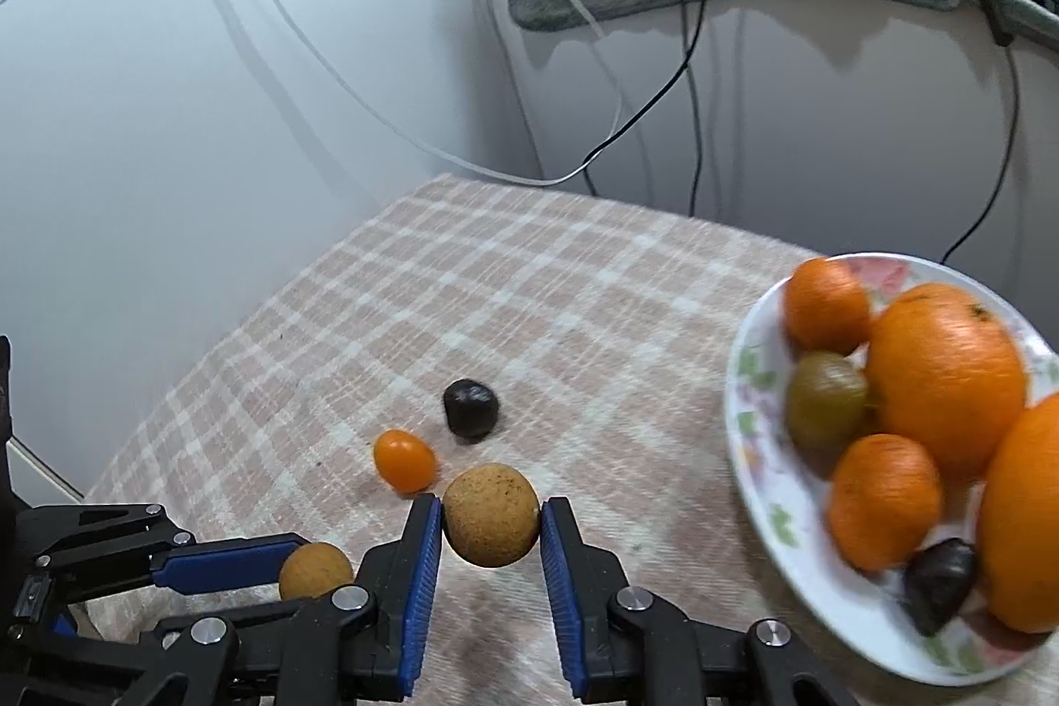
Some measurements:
In the actual world, the small dark round fruit at pixel (471, 407) is how far from the beige checked cloth at pixel (597, 314) (cm)? Digits only.
8.5
What gripper opening do I need for the small dark round fruit at pixel (471, 407) (cm)? Digits only.
2.3
Need the farther of the beige checked cloth at pixel (597, 314) and the white floral plate at pixel (783, 496) from the camera.
beige checked cloth
